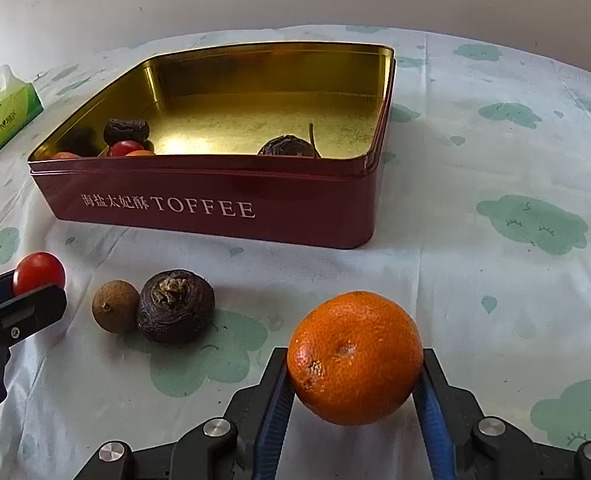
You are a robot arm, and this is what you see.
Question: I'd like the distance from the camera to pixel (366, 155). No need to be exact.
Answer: Approximately 15 centimeters.

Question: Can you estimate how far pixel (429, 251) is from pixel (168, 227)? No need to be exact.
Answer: Close to 14 centimeters.

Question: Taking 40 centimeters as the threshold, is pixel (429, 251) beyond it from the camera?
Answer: No

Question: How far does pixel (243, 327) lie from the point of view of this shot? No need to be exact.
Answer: 15 centimeters.

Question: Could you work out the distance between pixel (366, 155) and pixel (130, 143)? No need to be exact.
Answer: That's roughly 18 centimeters.

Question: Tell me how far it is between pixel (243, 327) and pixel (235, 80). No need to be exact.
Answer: 25 centimeters

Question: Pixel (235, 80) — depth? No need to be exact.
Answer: Around 31 centimeters.

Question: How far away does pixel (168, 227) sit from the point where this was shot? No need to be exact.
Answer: About 20 centimeters from the camera.

